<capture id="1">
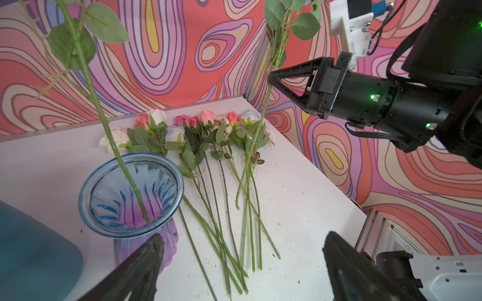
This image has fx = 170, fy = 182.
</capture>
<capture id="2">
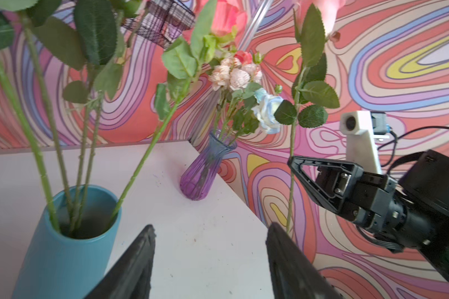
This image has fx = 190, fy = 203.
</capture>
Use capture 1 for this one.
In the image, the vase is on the left.
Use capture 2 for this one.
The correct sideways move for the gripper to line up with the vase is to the left.
